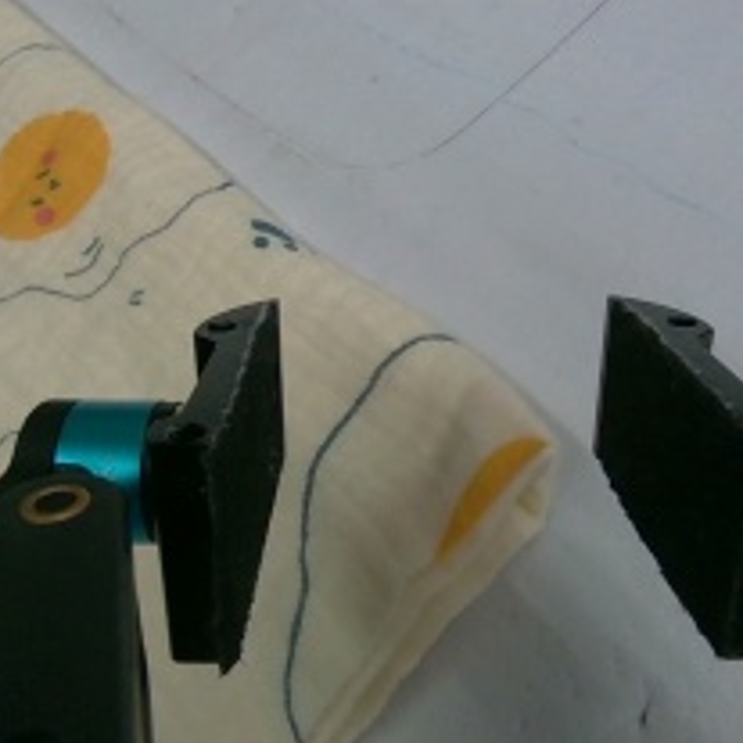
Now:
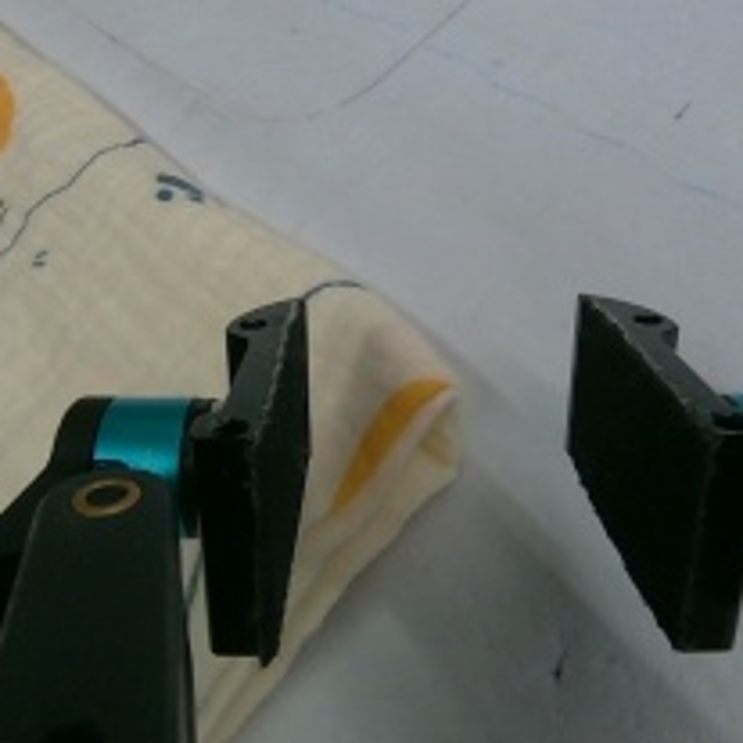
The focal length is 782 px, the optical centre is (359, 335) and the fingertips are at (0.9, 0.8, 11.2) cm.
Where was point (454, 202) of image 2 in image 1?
[538, 259]
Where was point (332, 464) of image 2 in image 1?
[433, 513]
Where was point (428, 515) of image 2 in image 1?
[520, 563]
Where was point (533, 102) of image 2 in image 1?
[611, 161]
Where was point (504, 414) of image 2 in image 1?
[591, 469]
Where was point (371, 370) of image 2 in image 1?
[470, 425]
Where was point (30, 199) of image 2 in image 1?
[126, 238]
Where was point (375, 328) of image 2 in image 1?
[471, 383]
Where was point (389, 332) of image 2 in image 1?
[484, 387]
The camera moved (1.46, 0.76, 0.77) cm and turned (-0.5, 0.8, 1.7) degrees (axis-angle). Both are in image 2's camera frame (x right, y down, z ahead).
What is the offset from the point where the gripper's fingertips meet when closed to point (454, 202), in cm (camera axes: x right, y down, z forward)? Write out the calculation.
In image 1: (538, 259)
Lens distortion: small
Without the rotation = (538, 259) rotated by (0.5, -0.8, -1.7) degrees = (524, 247)
Shift in x = 524 - 454 = 70 px
Pixels from centre = 524 - 359 = 165 px
Depth = (focal length · move right - pixels from centre · move ahead) / shift = (782 · 1.46 - 165 · 0.77) / 70 = (1141.72 - 127.05) / 70 = 1014.67 / 70 = 14.5 cm
Right of the camera = (x - centre x) · depth / focal length = (454 - 359) · 14.5 / 782 = 1.8 cm
Down from the camera = (y - centre y) · depth / focal length = (202 - 335) · 14.5 / 782 = -2.5 cm
Offset = (right, down, depth) - fingertips = (1.8, -2.5, 14.5) - (0.9, 0.8, 11.2) = (0.9, -3.3, 3.3) cm
Is that point where the fingertips would close? no
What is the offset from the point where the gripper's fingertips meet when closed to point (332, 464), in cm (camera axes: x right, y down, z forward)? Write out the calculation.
In image 1: (433, 513)
Lens distortion: small
Without the rotation = (433, 513) rotated by (0.5, -0.8, -1.7) degrees = (427, 504)
Shift in x = 427 - 332 = 95 px
Pixels from centre = 427 - 359 = 68 px
Depth = (focal length · move right - pixels from centre · move ahead) / shift = (782 · 1.46 - 68 · 0.77) / 95 = (1141.72 - 52.36) / 95 = 1089.36 / 95 = 11.5 cm
Right of the camera = (x - centre x) · depth / focal length = (332 - 359) · 11.5 / 782 = -0.4 cm
Down from the camera = (y - centre y) · depth / focal length = (464 - 335) · 11.5 / 782 = 1.9 cm
Offset = (right, down, depth) - fingertips = (-0.4, 1.9, 11.5) - (0.9, 0.8, 11.2) = (-1.3, 1.1, 0.3) cm
Is that point where the fingertips would close? maybe
